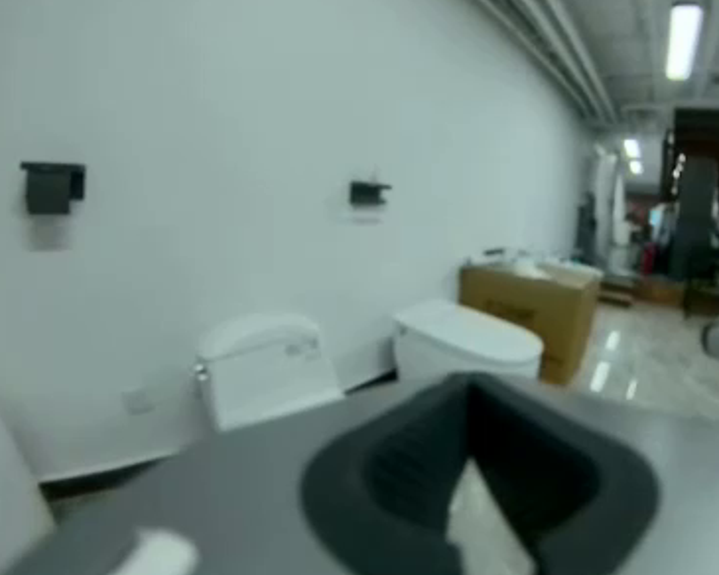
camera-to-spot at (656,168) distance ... 278 cm.
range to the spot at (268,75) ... 95 cm.
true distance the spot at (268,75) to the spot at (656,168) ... 529 cm.
